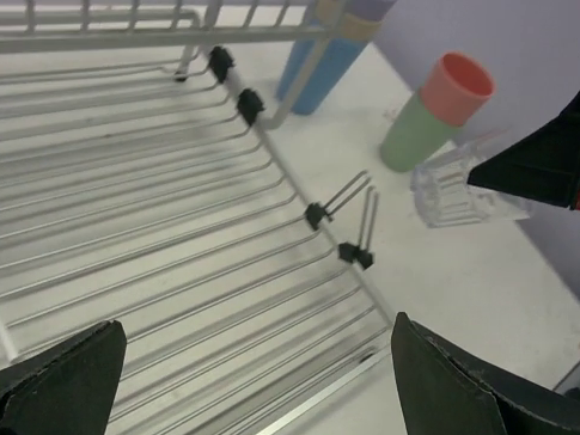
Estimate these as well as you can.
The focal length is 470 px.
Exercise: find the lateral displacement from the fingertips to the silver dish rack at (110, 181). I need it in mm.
163 mm left.
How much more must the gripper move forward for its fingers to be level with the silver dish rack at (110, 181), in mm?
309 mm.
